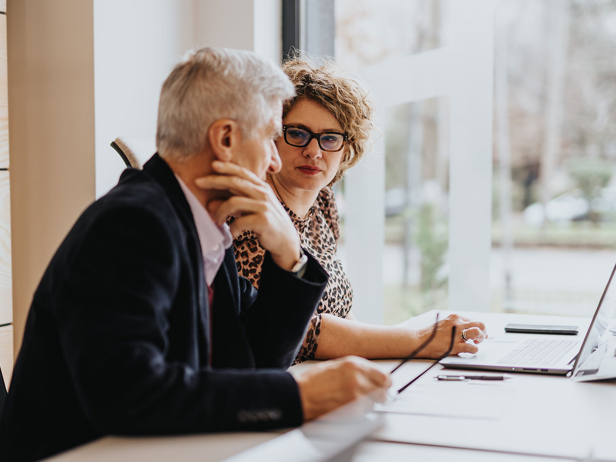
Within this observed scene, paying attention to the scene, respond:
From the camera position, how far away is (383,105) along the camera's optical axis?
9.55 feet

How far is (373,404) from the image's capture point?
3.18 ft

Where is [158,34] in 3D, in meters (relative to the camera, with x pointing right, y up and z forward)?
(-0.60, 0.79, 2.50)

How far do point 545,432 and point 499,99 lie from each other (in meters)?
3.16

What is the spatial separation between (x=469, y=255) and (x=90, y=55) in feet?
5.97

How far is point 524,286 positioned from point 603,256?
0.47m

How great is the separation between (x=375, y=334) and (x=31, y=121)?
1.68 meters

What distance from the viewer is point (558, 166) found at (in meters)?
3.82

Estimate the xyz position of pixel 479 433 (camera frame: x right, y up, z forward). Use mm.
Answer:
(255, -301, 914)

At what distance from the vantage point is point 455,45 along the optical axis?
9.11 feet

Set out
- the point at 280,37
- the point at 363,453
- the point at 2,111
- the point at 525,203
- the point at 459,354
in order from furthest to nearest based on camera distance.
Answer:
the point at 525,203 > the point at 280,37 > the point at 2,111 > the point at 459,354 > the point at 363,453

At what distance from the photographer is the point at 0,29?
6.97 ft

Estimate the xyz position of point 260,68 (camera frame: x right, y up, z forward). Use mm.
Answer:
(-79, 271, 1034)

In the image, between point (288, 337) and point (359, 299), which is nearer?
point (288, 337)

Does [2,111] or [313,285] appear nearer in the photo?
[313,285]

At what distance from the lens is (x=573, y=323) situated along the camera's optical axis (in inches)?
69.6

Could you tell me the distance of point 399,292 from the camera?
386cm

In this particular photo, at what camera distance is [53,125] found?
234 centimetres

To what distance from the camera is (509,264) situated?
3.83 m

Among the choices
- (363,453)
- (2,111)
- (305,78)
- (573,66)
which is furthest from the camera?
(573,66)

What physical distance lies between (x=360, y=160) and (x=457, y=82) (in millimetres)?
1022

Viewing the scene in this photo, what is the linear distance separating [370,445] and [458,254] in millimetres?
2103

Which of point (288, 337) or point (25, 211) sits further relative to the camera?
point (25, 211)
